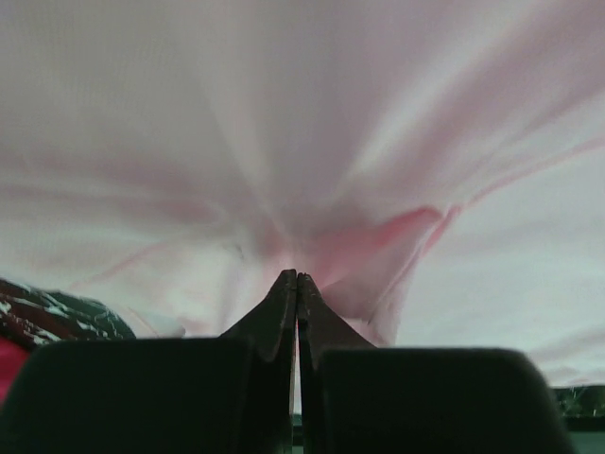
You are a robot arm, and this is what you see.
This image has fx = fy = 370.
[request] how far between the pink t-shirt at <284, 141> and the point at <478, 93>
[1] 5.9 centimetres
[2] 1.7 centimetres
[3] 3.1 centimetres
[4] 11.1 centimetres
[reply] [1]
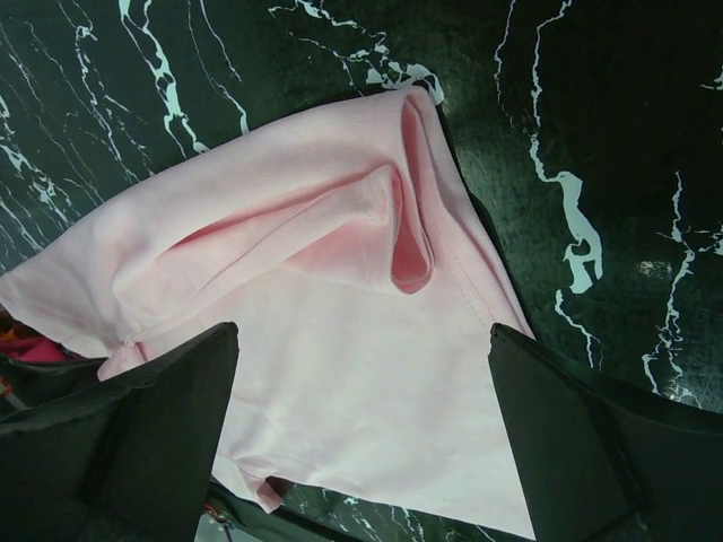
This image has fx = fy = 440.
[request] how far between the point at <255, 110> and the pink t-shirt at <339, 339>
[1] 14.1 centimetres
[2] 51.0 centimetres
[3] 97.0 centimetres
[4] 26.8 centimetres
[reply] [1]
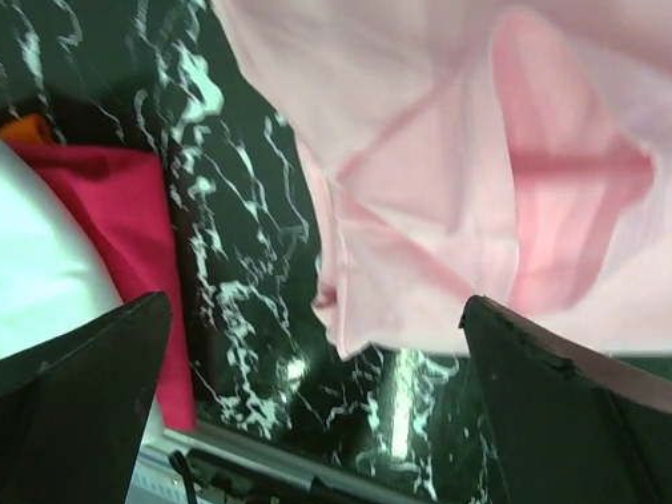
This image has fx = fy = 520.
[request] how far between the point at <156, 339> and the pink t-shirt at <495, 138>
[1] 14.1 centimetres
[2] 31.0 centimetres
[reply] [1]
